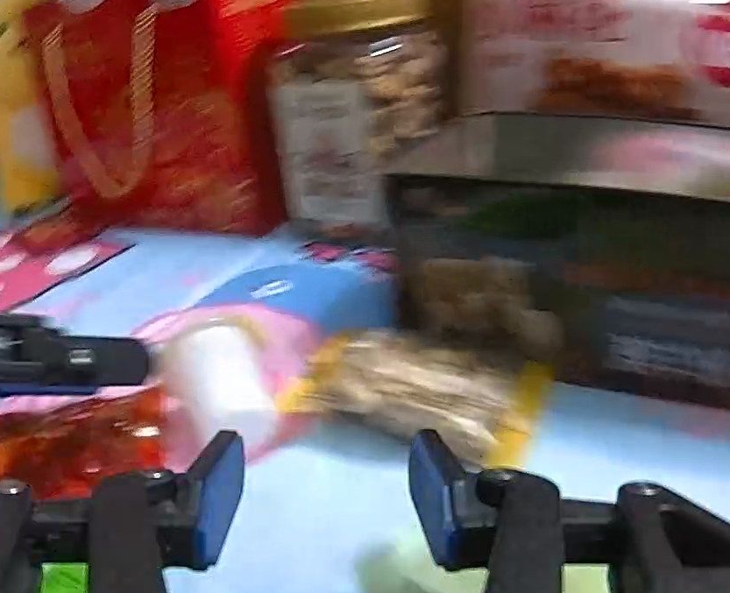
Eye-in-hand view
Give a pixel on the yellow-edged nut packet, and its distance along the optical axis in m.
420,386, 0.224 metres

Is an orange-red packet in the frame? (yes/no)
yes

